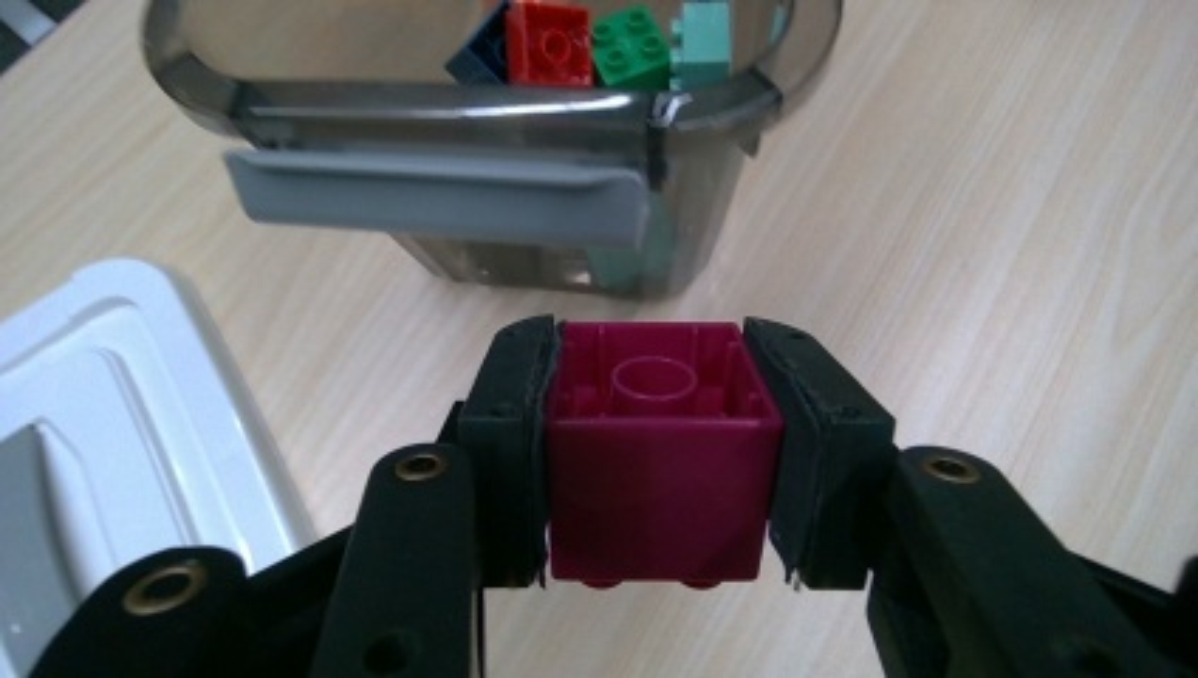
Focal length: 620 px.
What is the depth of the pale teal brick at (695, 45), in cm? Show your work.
Physical size ≈ 2.1 cm
Edge pixels: (676, 45), (730, 45)
Size in the image = 730 - 676 = 54 px
Depth = focal length · physical size / size in the image = 620 · 2.1 / 54 = 24.1 cm
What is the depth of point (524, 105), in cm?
12.6
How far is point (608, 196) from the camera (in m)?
0.121
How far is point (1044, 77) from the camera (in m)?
0.267
